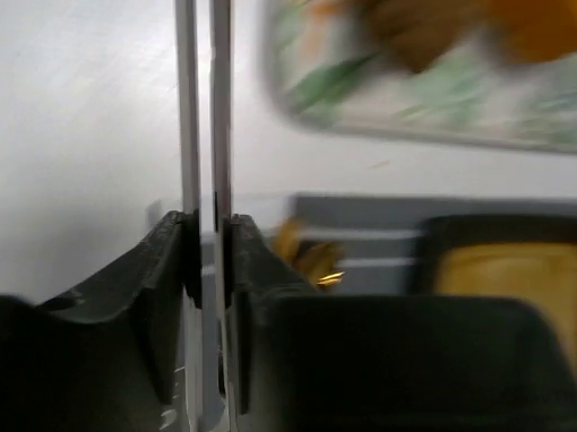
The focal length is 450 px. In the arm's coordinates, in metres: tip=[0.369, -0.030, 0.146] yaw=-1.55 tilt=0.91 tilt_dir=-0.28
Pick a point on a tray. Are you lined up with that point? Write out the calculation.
Tray: pixel (474, 98)
Spot straight below the gripper: (140, 195)
Gap right in the picture ~ 0.267 m
Gap up in the picture ~ 0.071 m
Picture right, in the arm's axes = (cos(yaw), sin(yaw)) = (cos(-1.55), sin(-1.55)) = (0.021, -1.000)
Picture up, in the arm's axes = (-sin(yaw), cos(yaw)) = (1.000, 0.021)
Move = gap right * picture right + gap up * picture up = 0.267 * (0.021, -1.000) + 0.071 * (1.000, 0.021) = (0.077, -0.266) m
Goal = tip + move = (0.369, -0.030) + (0.077, -0.266) = (0.446, -0.296) m
Distance to move = sqrt(0.077**2 + (-0.266)**2) = 0.277 m
Lined up (within 0.02 m)? 0.277 >= 0.02, so no
